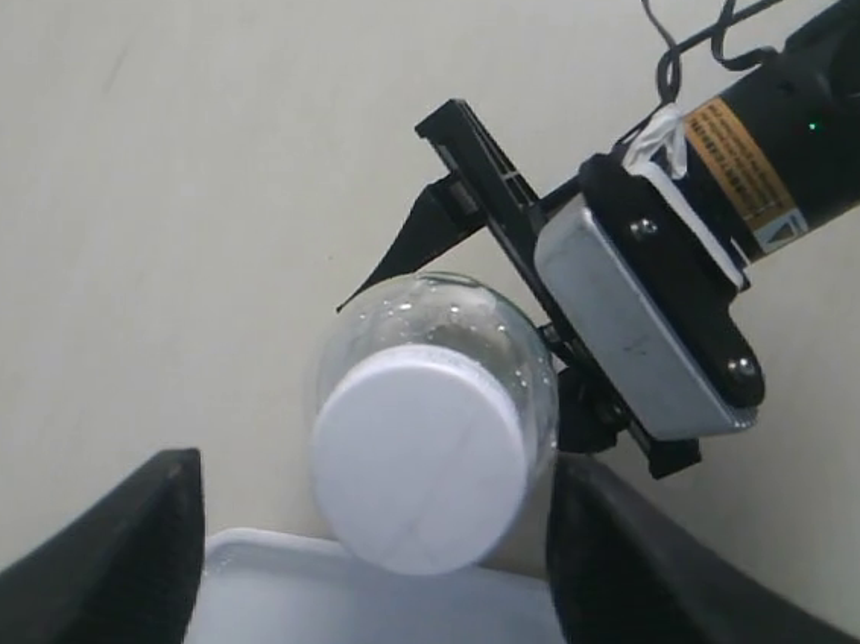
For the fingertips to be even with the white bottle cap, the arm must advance 20 mm.
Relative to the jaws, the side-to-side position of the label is 113 mm right.
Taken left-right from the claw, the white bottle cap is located 7 mm right.
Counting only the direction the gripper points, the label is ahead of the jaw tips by 155 mm.
